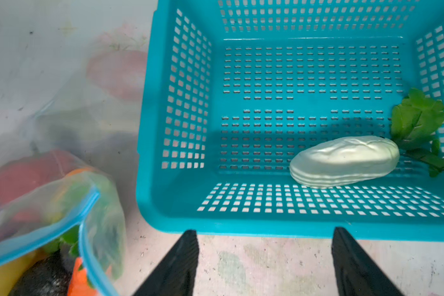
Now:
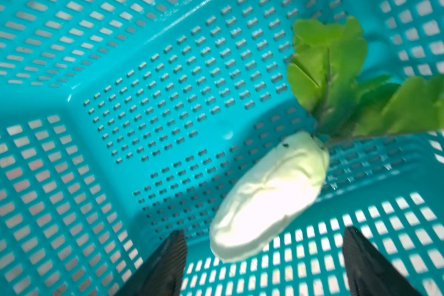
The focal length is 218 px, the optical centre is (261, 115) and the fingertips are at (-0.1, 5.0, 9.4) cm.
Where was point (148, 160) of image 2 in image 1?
[248, 101]
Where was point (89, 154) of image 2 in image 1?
[211, 77]
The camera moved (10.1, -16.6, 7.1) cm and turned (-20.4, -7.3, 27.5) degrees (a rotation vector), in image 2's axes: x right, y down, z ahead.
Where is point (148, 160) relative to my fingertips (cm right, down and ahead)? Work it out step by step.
Match in image 1: (248, 101)
Lens distortion: small
Corrected for the turn = (248, 101) rotated by (20.4, 7.3, -27.5) degrees = (250, 23)
Disparity in y = 23 − 160 = -137 px
Pixels from centre = 23 − 115 = -92 px
Depth = (focal length × move down − pixels from centre × move ahead) / disparity = (218 × (-16.6) − (-92) × 7.1) / (-137) = (-3618.8 − (-653.2)) / (-137) = -2965.6 / (-137) = 21.6 cm
Right of the camera ≈ -11.2 cm
Down from the camera ≈ 4.2 cm
From the fingertips = (right, down, depth) − fingertips = (-11.2, 4.2, 21.6) − (-0.1, 5.0, 9.4) = (-11.1, -0.8, 12.2) cm
Between the fingers? no
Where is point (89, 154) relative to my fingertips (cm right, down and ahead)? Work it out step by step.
Match in image 1: (211, 77)
Lens distortion: small
Corrected for the turn = (211, 77) rotated by (20.4, 7.3, -27.5) degrees = (203, 18)
Disparity in y = 18 − 154 = -136 px
Pixels from centre = 18 − 115 = -97 px
Depth = (focal length × move down − pixels from centre × move ahead) / disparity = (218 × (-16.6) − (-97) × 7.1) / (-136) = (-3618.8 − (-688.7)) / (-136) = -2930.1 / (-136) = 21.5 cm
Right of the camera ≈ -17.1 cm
Down from the camera ≈ 3.6 cm
From the fingertips = (right, down, depth) − fingertips = (-17.1, 3.6, 21.5) − (-0.1, 5.0, 9.4) = (-17.0, -1.4, 12.1) cm
Between the fingers? no
